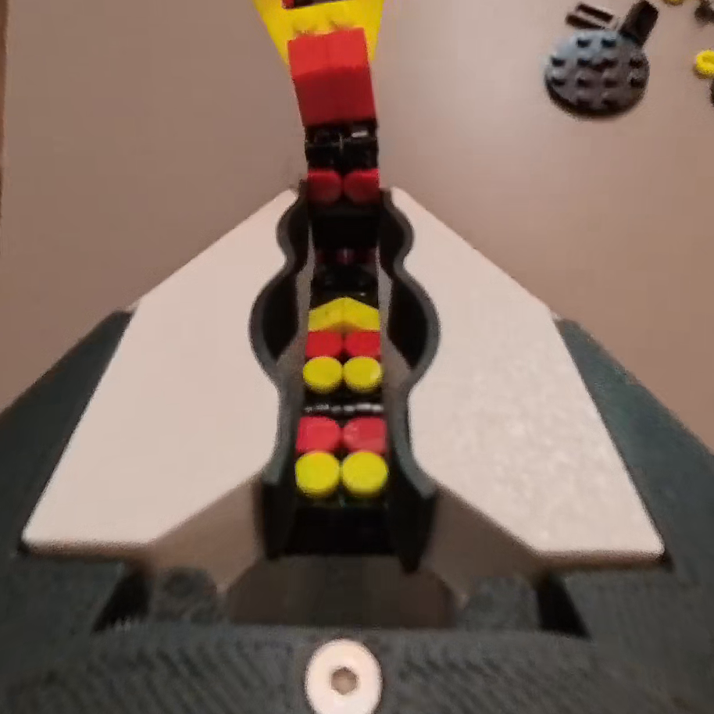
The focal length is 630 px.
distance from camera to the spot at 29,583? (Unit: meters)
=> Approximately 0.065 m.
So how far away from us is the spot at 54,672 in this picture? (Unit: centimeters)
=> Approximately 5.5 cm.
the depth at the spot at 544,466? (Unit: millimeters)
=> Approximately 76 mm.
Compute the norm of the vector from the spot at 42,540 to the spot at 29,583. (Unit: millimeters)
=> Approximately 4 mm.
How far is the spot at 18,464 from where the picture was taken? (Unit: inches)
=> Approximately 2.9 in.
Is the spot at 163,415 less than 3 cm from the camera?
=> No.
